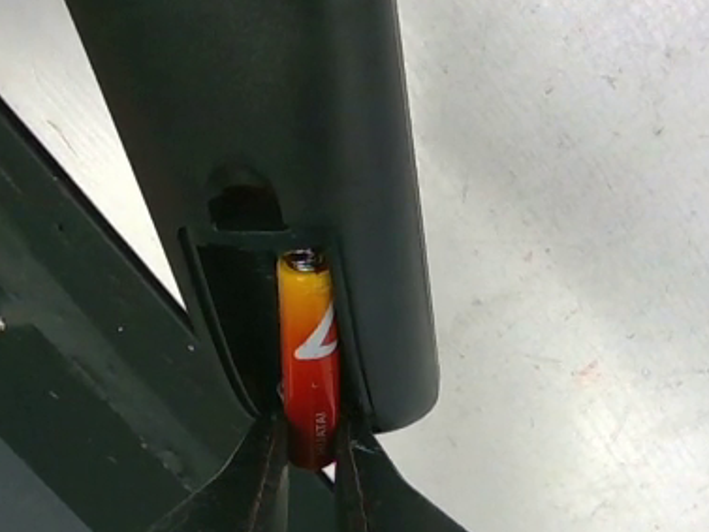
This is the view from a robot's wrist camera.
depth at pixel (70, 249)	32 cm
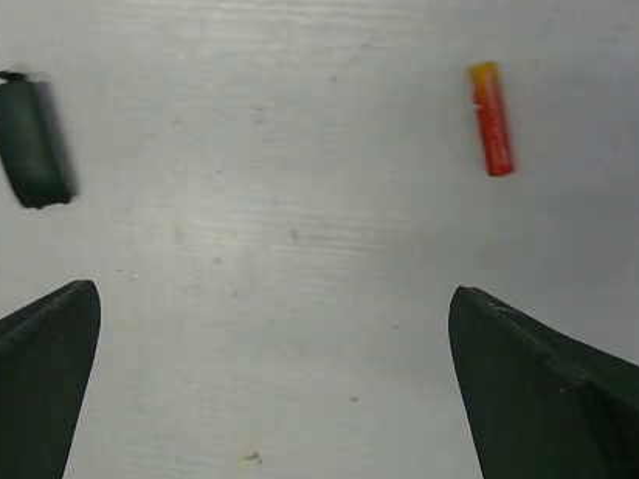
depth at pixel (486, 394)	12 cm
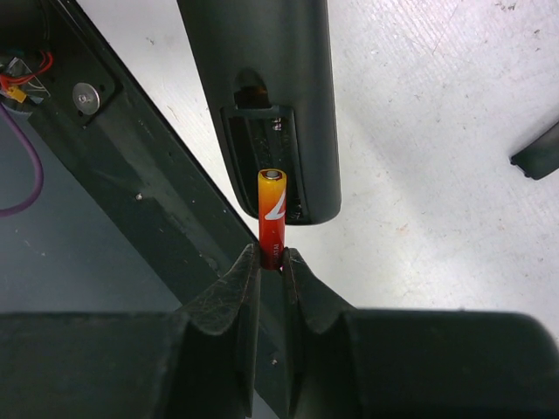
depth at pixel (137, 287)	42 cm
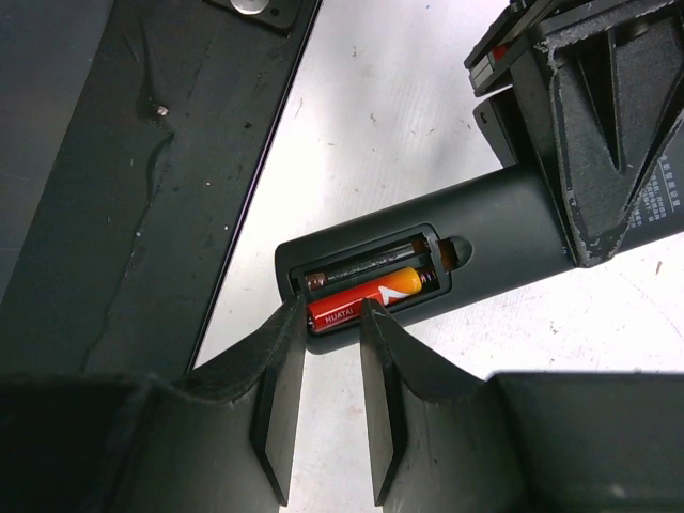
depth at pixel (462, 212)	16 cm
